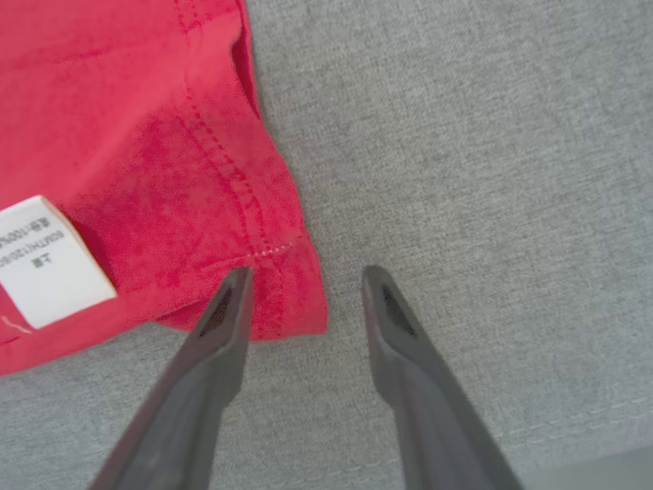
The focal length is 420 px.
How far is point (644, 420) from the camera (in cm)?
11.6
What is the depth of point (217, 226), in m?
0.115
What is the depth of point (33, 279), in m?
0.105
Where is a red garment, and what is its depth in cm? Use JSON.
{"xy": [14, 62], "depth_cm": 12.5}
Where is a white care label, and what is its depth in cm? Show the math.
Pixel: (29, 245)
Edge pixels: (5, 209), (74, 312)
Size in pixels = sqrt((74 - 5)^2 + (312 - 209)^2) = 124 px
True size: about 3.1 cm
Depth = focal length * true size / size in pixels = 420 * 3.1 / 124 = 10.5 cm
